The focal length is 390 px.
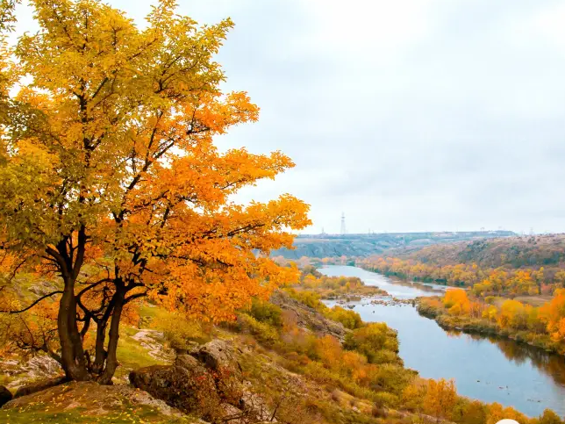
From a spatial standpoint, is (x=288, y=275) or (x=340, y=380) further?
(x=340, y=380)

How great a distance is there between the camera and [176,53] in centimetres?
1071

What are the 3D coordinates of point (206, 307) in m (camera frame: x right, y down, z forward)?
(-2.20, 2.78, 11.48)

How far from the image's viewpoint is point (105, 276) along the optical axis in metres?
14.4

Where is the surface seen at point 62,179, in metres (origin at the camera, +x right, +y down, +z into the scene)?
(-5.52, -0.81, 10.04)

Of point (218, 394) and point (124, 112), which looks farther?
point (218, 394)

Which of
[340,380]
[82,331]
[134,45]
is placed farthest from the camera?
[340,380]

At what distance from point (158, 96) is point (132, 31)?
1.83 meters

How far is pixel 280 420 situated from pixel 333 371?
2837cm

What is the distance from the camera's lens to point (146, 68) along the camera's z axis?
10.8 meters

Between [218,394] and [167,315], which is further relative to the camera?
[167,315]

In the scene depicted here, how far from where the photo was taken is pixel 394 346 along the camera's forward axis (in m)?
62.9

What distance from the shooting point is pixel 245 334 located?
151ft

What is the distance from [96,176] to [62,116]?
2.49 metres

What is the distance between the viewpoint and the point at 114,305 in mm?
13068

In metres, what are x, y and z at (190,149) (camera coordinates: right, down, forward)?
(-2.92, -1.98, 12.63)

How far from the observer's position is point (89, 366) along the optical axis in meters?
14.2

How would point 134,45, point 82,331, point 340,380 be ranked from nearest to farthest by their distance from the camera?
point 134,45
point 82,331
point 340,380

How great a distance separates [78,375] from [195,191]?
24.7 ft

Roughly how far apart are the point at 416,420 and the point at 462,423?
1323cm

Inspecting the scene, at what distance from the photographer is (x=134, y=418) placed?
37.2ft

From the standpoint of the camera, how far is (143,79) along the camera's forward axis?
10.5 m

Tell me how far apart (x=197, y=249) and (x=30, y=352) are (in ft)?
29.6
